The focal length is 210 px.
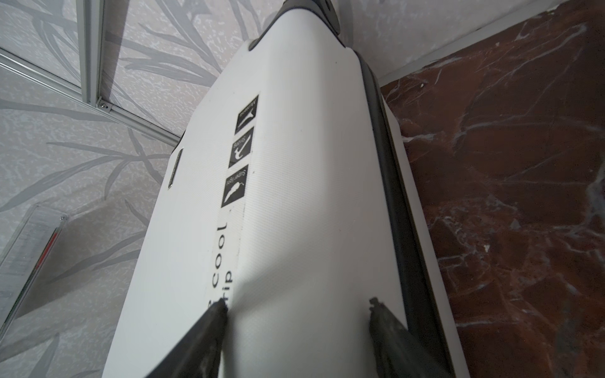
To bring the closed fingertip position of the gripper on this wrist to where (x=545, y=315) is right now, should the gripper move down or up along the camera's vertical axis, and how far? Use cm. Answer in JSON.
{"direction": "down", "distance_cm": 4.0}

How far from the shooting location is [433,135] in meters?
0.270

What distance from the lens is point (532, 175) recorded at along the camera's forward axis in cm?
19.5

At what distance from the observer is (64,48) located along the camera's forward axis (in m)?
0.480

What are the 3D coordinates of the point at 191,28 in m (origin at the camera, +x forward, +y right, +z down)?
(0.383, -0.185, -0.273)

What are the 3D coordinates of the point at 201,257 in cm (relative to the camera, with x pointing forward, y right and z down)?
(13.6, -5.9, 4.0)

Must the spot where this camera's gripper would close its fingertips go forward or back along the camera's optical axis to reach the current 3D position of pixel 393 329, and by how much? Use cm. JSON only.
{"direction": "back", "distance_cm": 2.0}

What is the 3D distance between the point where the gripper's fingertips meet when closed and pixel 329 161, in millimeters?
69

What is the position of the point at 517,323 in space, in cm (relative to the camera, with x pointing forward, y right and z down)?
(17.4, 18.2, 10.2)

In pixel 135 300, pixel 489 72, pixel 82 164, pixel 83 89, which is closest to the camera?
pixel 135 300

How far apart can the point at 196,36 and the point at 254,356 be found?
1.585 feet

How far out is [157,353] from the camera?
13.4 centimetres

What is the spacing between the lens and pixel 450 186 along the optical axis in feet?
0.785

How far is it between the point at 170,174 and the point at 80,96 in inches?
23.77

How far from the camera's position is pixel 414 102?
0.997ft

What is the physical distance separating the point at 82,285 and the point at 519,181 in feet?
3.076

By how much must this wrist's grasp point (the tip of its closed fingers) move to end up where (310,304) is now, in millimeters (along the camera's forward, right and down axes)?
(-11, 7, -9)

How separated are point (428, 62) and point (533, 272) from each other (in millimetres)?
274

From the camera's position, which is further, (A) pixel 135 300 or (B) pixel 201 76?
(B) pixel 201 76

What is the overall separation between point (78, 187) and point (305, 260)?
81.4 centimetres

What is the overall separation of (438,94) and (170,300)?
1.191ft

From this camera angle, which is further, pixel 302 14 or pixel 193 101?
pixel 193 101

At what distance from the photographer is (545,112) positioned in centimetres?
20.2

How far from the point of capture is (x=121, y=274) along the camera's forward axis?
25.90 inches

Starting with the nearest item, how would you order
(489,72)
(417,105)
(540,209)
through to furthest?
(540,209), (489,72), (417,105)

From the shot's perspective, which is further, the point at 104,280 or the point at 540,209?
the point at 104,280

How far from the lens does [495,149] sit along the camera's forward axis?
221 millimetres
